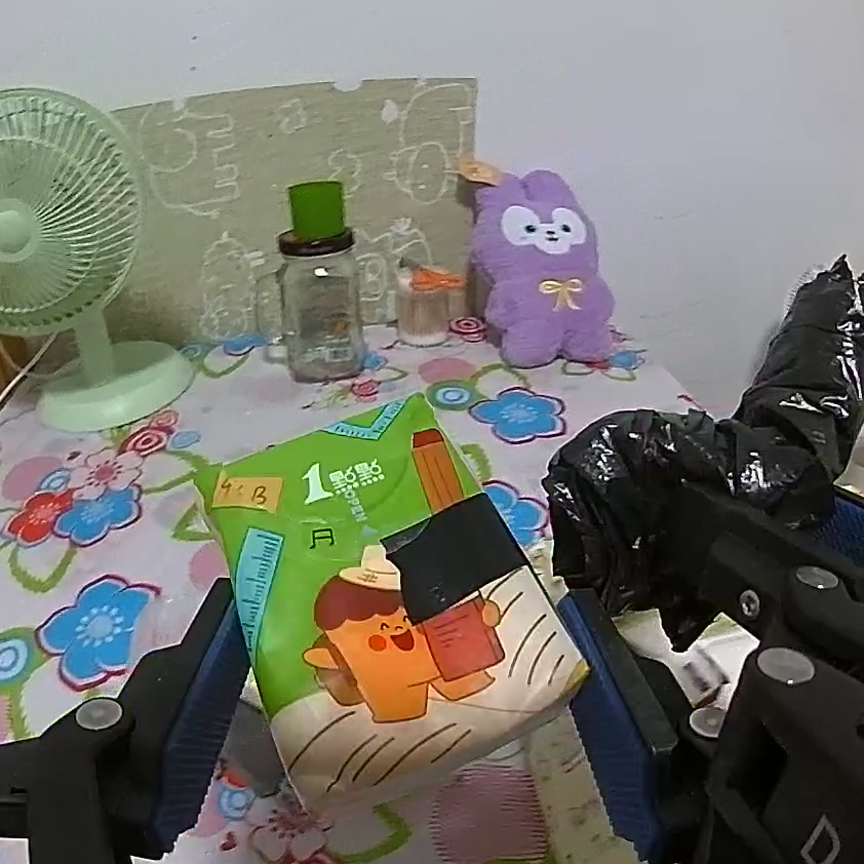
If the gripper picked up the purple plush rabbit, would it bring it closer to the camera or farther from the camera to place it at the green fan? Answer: Closer.
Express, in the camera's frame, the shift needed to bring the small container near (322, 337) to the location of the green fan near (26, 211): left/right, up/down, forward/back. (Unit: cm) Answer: Left: 21.3 cm, then up: 8.0 cm, then back: 17.7 cm.
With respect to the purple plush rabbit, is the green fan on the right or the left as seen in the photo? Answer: Left.
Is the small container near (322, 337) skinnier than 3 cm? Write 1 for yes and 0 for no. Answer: 0
